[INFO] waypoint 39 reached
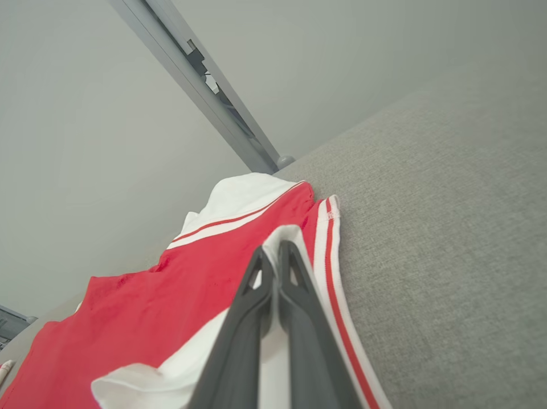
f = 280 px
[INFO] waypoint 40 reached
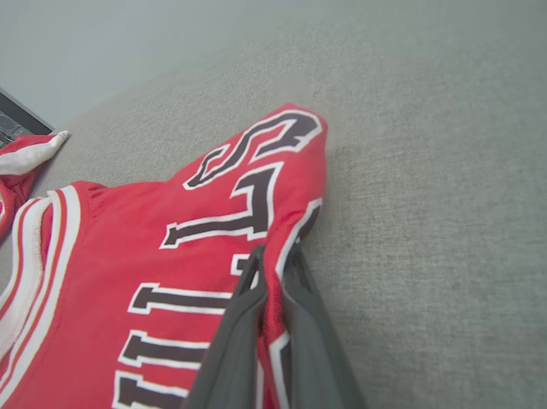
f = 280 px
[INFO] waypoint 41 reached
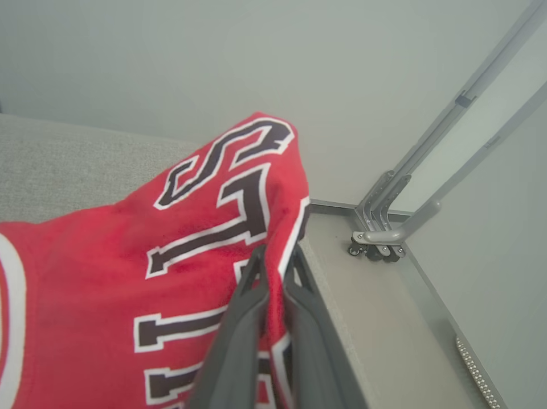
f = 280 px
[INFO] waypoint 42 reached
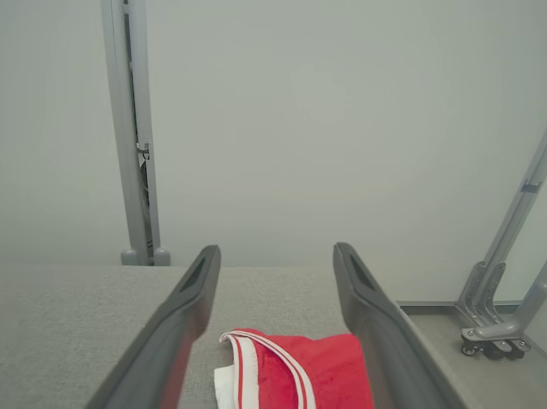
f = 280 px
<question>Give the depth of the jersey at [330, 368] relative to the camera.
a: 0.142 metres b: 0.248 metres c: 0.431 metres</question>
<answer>b: 0.248 metres</answer>
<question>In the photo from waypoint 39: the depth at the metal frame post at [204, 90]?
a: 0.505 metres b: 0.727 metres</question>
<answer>a: 0.505 metres</answer>
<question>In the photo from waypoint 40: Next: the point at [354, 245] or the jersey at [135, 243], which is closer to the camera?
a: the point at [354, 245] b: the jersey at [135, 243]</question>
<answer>a: the point at [354, 245]</answer>
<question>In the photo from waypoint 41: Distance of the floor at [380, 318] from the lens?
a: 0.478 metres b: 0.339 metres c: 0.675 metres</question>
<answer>c: 0.675 metres</answer>
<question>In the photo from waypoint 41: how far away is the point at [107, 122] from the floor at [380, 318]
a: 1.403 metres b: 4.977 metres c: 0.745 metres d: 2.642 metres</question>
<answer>c: 0.745 metres</answer>
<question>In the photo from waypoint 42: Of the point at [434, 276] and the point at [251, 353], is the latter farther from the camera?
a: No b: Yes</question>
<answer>a: No</answer>
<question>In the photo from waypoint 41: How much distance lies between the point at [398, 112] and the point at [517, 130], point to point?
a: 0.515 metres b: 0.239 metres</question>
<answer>b: 0.239 metres</answer>
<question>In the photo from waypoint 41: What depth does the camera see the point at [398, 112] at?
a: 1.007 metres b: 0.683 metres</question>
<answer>b: 0.683 metres</answer>
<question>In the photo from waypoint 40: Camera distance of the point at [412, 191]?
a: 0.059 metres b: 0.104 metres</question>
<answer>b: 0.104 metres</answer>
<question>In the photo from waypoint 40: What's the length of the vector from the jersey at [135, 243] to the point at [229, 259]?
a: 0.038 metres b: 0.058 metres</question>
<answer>b: 0.058 metres</answer>
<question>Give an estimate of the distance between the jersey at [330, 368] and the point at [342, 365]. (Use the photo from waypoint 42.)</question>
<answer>0.012 metres.</answer>
